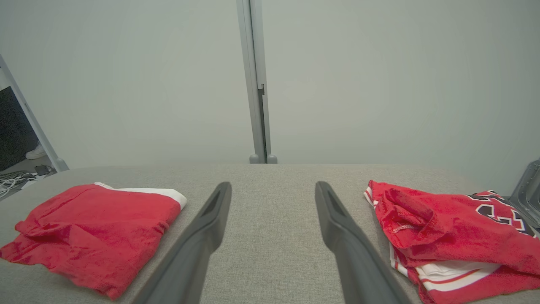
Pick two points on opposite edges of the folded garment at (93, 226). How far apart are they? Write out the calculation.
Physical size ~ 16.1 cm
Edges: (38, 206), (156, 249)
Size in pixels = sqrt((156 - 38)**2 + (249 - 206)**2) = 126 px
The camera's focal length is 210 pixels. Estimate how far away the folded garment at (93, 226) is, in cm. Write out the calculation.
Distance from the camera = focal length * physical size / size in pixels = 210 * 16.1 / 126 = 26.8 cm
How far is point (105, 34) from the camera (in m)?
0.696
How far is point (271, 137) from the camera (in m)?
0.807
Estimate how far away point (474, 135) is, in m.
0.693
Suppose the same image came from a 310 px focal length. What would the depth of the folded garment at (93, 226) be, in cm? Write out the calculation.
Distance from the camera = focal length * physical size / size in pixels = 310 * 16.1 / 126 = 39.6 cm
